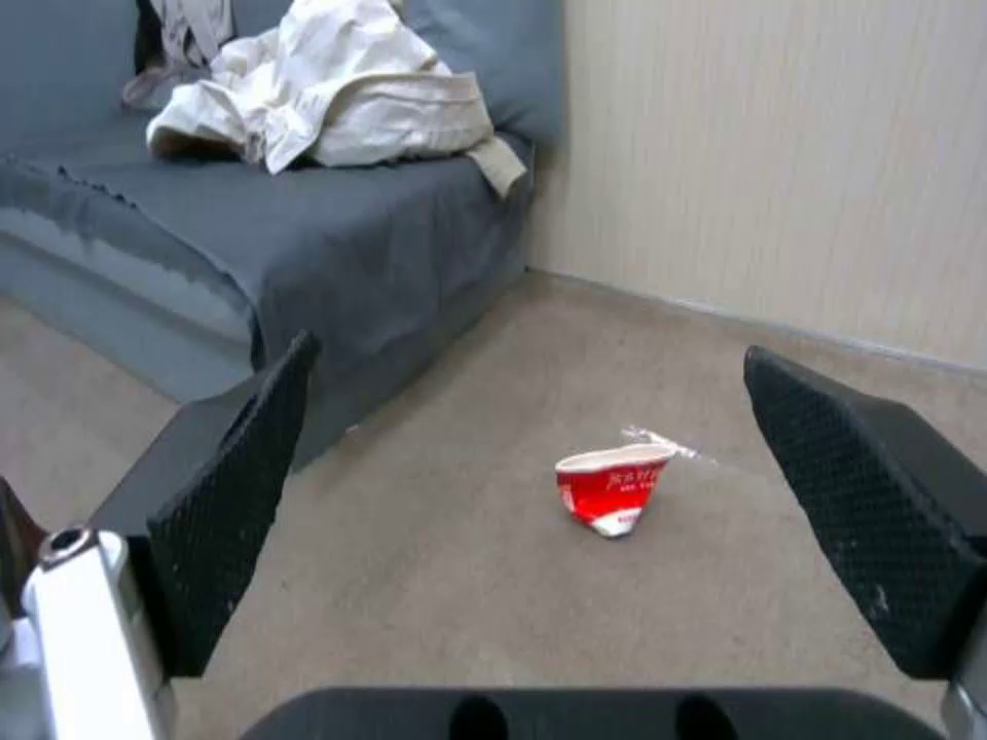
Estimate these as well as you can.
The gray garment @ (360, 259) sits 28.6 inches from the camera.
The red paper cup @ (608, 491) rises 3.3 inches from the floor.
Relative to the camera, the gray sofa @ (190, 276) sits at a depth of 26.8 inches.
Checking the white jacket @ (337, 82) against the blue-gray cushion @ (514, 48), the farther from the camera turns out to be the blue-gray cushion.
